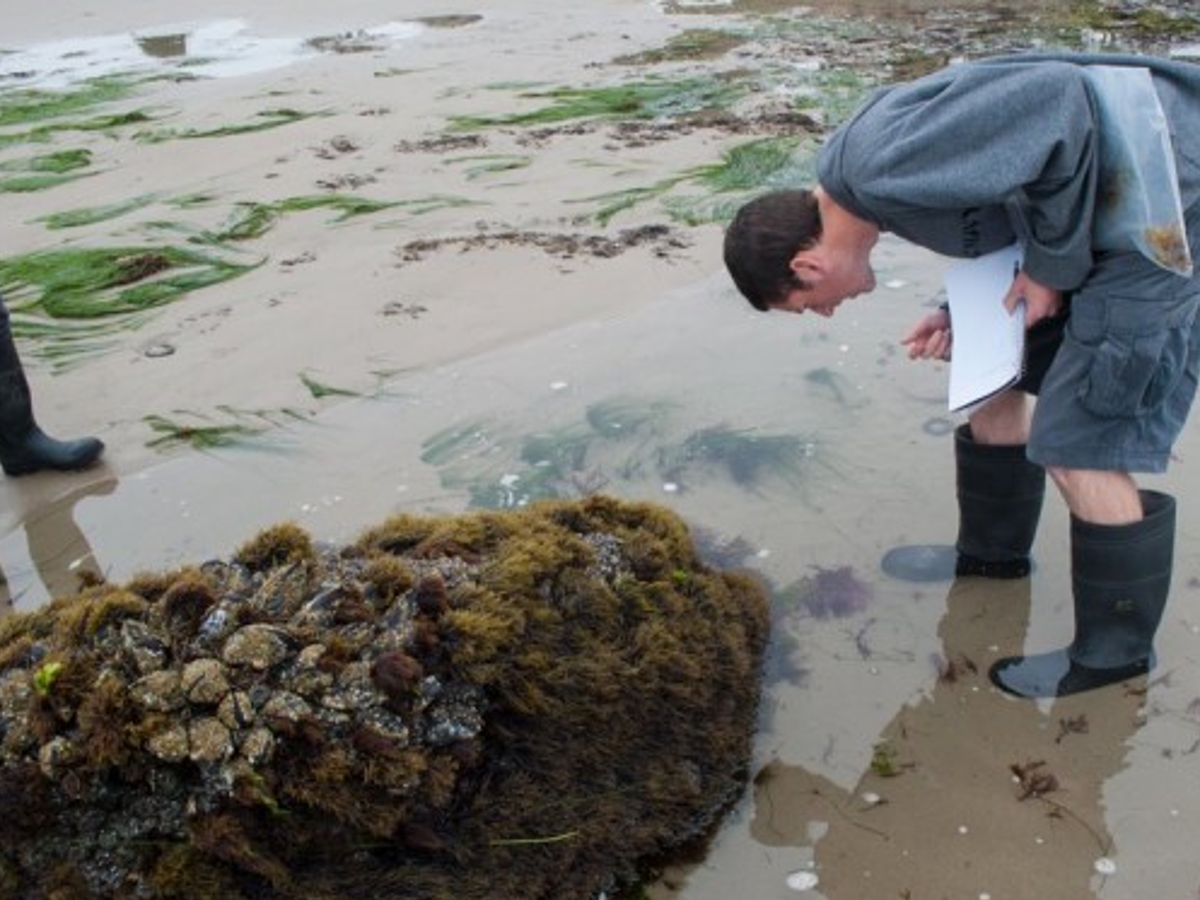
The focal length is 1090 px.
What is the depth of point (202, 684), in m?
2.13
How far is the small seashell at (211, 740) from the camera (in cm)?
207.2
